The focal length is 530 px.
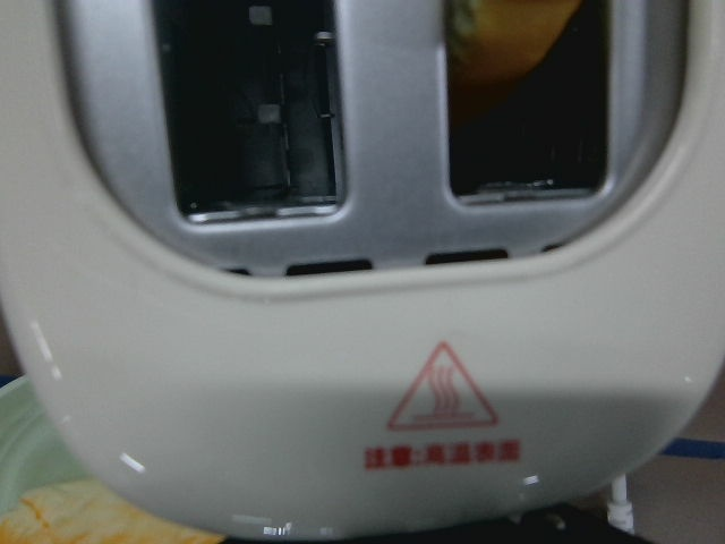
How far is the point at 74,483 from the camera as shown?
22.4 cm

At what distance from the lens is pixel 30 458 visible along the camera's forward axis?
0.229m

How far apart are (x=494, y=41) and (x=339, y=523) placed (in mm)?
77

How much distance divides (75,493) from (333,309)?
0.199 m

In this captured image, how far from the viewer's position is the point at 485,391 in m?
0.083

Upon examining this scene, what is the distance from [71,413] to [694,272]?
0.330 feet

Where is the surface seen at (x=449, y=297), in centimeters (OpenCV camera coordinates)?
(1.3, 0.4, 8.1)

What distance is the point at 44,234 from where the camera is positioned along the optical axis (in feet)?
0.245

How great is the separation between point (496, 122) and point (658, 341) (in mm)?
48

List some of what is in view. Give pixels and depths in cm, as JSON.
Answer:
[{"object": "red heat triangle", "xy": [442, 387], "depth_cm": 8.2}]

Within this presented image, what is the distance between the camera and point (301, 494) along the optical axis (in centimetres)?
8.4

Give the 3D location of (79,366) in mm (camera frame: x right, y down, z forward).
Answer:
(-43, 14, 79)

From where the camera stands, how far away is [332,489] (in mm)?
84

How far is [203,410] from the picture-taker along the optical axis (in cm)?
8.1

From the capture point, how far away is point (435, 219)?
0.269 feet
